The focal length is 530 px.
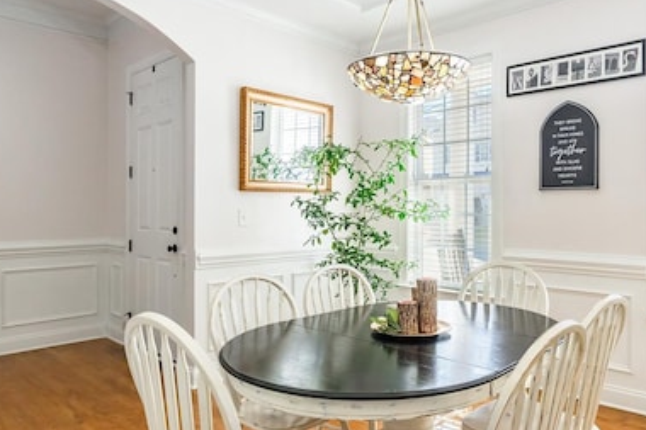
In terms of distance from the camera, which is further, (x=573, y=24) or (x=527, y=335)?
(x=573, y=24)

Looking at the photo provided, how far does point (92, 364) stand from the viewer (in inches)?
172

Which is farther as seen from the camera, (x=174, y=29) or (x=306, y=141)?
(x=306, y=141)

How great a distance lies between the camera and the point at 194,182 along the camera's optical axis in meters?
3.73

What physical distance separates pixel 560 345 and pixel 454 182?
2951 mm

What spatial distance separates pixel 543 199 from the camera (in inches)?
142

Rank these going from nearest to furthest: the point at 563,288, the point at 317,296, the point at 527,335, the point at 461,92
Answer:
the point at 527,335 < the point at 317,296 < the point at 563,288 < the point at 461,92

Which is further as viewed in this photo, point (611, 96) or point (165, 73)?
point (165, 73)

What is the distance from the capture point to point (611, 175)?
10.8ft

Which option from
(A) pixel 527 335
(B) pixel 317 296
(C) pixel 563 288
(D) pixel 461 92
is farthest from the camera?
(D) pixel 461 92

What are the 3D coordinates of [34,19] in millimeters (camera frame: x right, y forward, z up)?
(-2473, 4943, 1666)

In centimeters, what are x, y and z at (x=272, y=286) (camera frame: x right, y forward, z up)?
(-26, 283, -39)

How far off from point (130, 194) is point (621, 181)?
4051 mm

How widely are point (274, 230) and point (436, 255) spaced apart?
133 cm

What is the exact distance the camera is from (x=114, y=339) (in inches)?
202

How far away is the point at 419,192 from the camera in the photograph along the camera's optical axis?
4406 millimetres

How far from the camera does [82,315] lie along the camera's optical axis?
5180 millimetres

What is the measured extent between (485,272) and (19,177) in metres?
4.09

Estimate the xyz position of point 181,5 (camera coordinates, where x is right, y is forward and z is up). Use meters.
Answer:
(-0.92, 3.69, 1.35)

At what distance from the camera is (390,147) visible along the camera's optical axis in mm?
4108

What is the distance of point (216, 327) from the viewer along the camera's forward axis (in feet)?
7.68

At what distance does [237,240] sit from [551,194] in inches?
88.2

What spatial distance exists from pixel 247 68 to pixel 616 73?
250 centimetres
